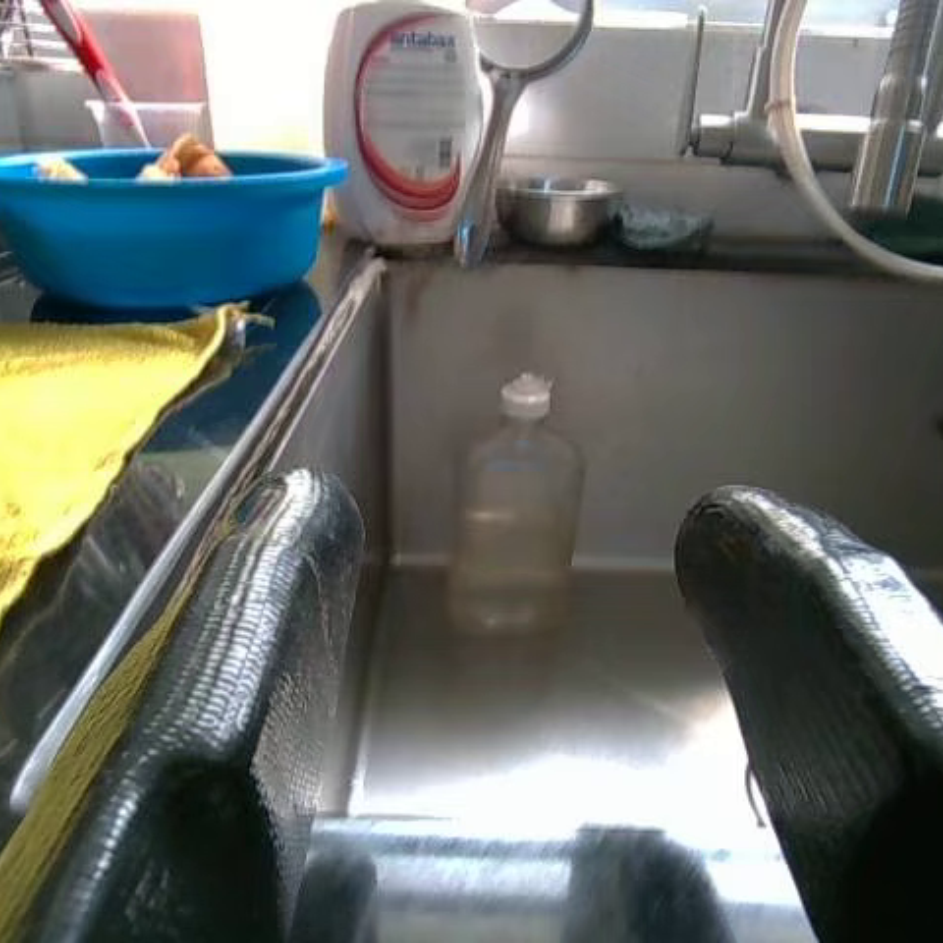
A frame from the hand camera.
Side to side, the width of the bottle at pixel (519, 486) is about 8 centimetres.
